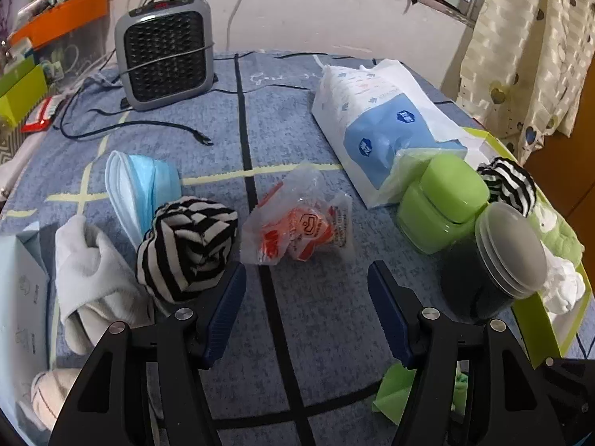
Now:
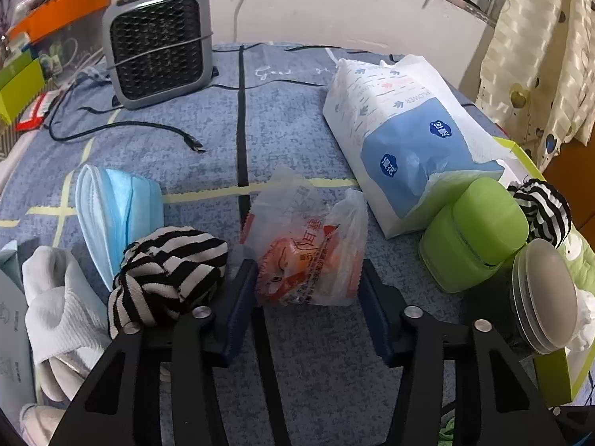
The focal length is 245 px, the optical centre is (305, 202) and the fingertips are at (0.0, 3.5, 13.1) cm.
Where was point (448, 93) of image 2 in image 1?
[418, 90]
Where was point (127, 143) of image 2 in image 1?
[142, 139]
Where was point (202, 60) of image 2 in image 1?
[205, 67]
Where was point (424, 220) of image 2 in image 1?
[398, 193]
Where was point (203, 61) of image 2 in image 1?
[206, 68]
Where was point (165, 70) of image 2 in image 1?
[172, 75]
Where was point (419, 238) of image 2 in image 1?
[396, 210]
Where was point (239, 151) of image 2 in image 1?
[242, 143]
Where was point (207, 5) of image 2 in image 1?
[209, 18]
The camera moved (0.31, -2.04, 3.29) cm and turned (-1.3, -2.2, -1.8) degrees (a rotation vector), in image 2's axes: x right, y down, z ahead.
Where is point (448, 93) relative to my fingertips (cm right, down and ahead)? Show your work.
Same point in image 1: (418, 90)
Lens distortion: too large to triangulate
Depth by eye ≈ 15.9 cm
Right of the camera ≈ 11.6 cm
Down from the camera ≈ -8.8 cm
From the fingertips = (right, down, depth) − fingertips = (11.6, -8.8, 15.9) − (0.0, 3.5, 13.1) = (11.6, -12.3, 2.8) cm
Would the fingertips close on that exact spot? no
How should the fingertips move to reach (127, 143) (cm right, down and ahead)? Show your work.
Same point in image 1: (142, 139)
Lens distortion: too large to triangulate
Depth by eye ≈ 16.8 cm
Right of the camera ≈ -15.5 cm
Down from the camera ≈ -5.1 cm
From the fingertips = (right, down, depth) − fingertips = (-15.5, -5.1, 16.8) − (0.0, 3.5, 13.1) = (-15.5, -8.6, 3.7) cm
Would the fingertips close on that exact spot? no
